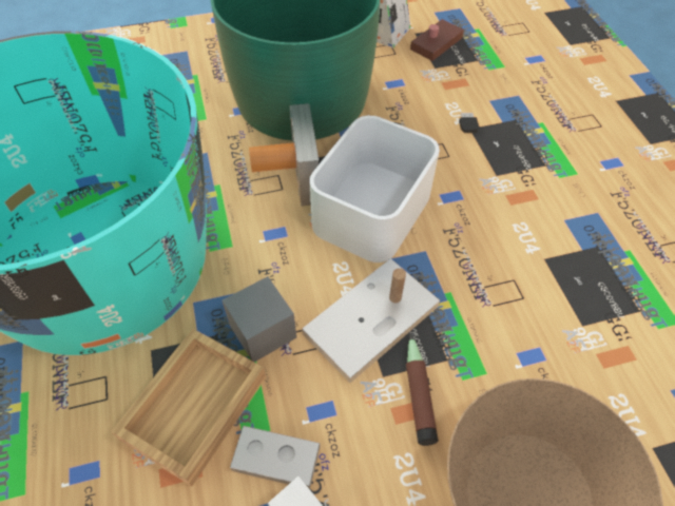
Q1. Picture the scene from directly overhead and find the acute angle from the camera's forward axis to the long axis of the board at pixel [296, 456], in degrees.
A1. around 78°

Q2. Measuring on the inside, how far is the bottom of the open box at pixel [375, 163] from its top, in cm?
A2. around 6.4 cm

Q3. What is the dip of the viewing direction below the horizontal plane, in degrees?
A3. around 55°

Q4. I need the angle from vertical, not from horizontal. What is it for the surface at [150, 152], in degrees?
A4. around 10°

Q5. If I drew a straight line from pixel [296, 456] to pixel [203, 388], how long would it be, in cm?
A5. around 9.8 cm

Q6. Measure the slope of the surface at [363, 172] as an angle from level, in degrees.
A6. around 0°

